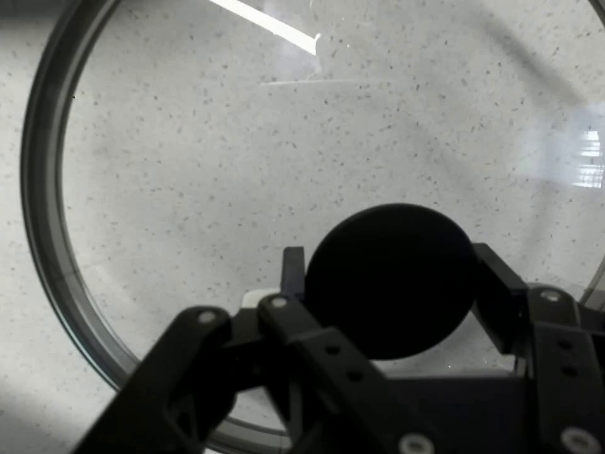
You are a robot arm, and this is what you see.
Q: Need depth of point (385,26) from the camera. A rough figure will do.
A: Roughly 25 cm.
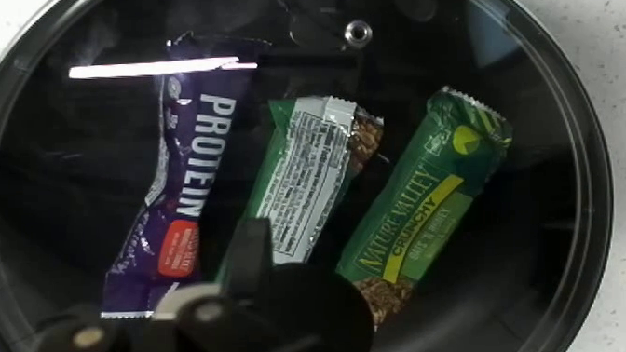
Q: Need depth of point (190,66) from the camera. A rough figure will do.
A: Roughly 30 cm.
